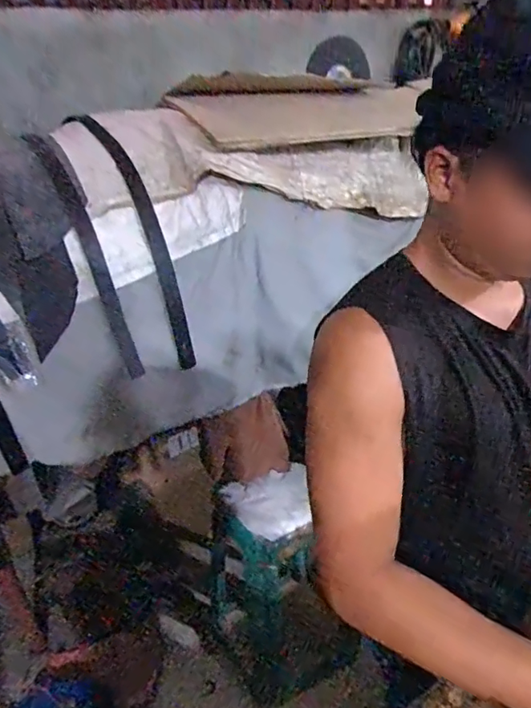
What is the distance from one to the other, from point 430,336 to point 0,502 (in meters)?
0.90

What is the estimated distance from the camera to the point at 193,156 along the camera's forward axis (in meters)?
0.96

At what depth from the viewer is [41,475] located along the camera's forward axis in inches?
39.65

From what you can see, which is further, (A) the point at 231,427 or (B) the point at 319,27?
(B) the point at 319,27

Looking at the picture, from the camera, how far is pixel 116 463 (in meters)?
1.08

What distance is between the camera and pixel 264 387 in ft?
4.08

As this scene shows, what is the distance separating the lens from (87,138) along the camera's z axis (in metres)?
0.97

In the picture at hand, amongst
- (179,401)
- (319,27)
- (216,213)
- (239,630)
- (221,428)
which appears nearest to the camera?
(216,213)

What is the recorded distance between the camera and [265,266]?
109.4 centimetres

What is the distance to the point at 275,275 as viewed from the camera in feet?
3.70

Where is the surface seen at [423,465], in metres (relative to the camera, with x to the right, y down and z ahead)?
(0.175, 0.123, 0.582)

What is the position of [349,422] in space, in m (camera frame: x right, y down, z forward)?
(0.093, 0.076, 0.586)

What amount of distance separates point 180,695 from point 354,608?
1177 millimetres

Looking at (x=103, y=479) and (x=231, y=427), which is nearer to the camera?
(x=103, y=479)

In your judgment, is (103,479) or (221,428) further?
(221,428)

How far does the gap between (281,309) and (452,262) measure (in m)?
0.60

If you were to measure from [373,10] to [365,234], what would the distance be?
3.940ft

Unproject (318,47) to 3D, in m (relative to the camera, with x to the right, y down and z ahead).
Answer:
(0.188, -1.080, 1.863)

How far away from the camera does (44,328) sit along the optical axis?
871 millimetres

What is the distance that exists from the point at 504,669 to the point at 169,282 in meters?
0.77

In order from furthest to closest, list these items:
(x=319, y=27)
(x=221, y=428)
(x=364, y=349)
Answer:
1. (x=319, y=27)
2. (x=221, y=428)
3. (x=364, y=349)

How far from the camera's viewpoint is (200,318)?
105.7 cm

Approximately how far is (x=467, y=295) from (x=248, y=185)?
542 millimetres
